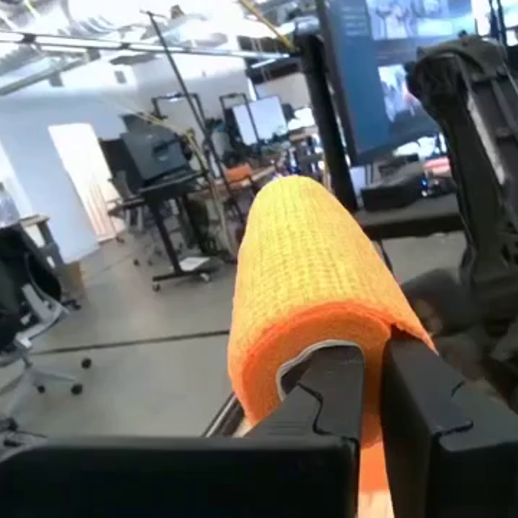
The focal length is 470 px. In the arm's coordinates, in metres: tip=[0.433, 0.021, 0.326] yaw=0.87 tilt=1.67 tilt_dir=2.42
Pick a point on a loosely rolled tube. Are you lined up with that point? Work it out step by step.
Loosely rolled tube: at (301, 281)
Spot straight below the gripper: (370, 344)
Offset right in the image ~ -0.010 m
Offset up in the image ~ -0.005 m (as if seen from straight overhead; perspective puts the point's pixel above the landing spot)
Image right, in the arm's axes = (cos(yaw), sin(yaw)) = (cos(0.87), sin(0.87)) = (0.645, 0.764)
Image up, in the arm's axes = (-sin(yaw), cos(yaw)) = (-0.764, 0.645)
Move = offset right * image right + offset up * image up = -0.010 * (0.645, 0.764) + (-0.005) * (-0.764, 0.645) = (-0.003, -0.011) m
New position = tip + move = (0.433, 0.021) + (-0.003, -0.011) = (0.430, 0.010) m
Distance to move = sqrt((-0.003)**2 + (-0.011)**2) = 0.011 m
Lined up (within 0.02 m)? 0.011 < 0.02, so yes
